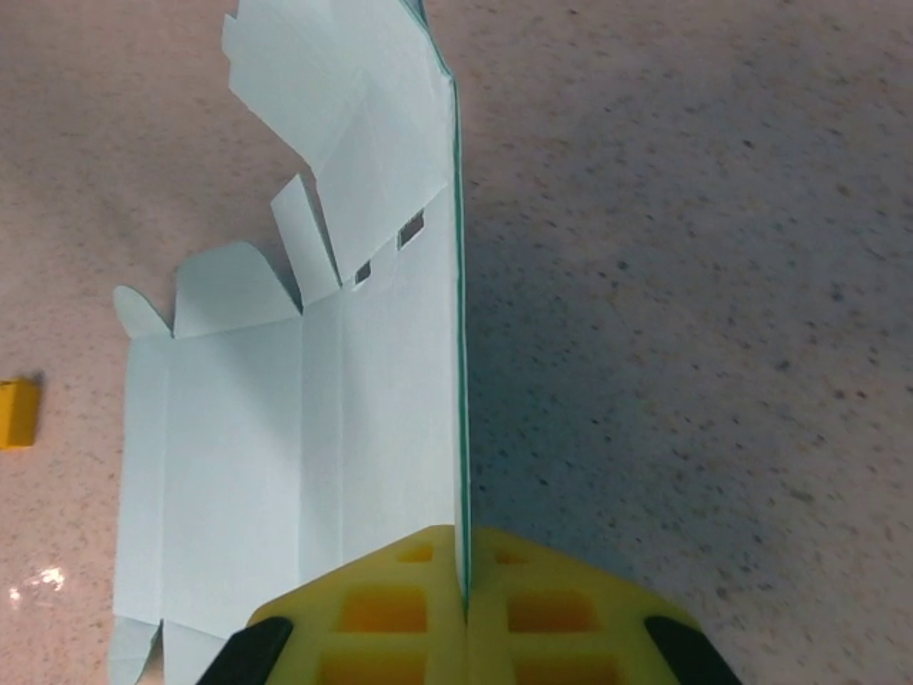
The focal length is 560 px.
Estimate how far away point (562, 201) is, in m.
0.251
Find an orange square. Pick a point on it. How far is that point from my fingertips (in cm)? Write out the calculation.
Where the fingertips would meet: at (466, 555), depth ~ 9.3 cm
Orange square: at (14, 414), depth ~ 33.7 cm
Forward = object depth - fingertip depth = 33.7 - 9.3 = 24.4 cm
Right of the fingertips ~ -27.2 cm
Down from the fingertips ~ 0.6 cm
Total distance = sqrt(forward**2 + right**2 + down**2) = sqrt(24.4**2 + (-27.2)**2 + 0.6**2) = 36.5 cm
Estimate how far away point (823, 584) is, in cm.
18.7
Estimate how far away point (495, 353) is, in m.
0.247
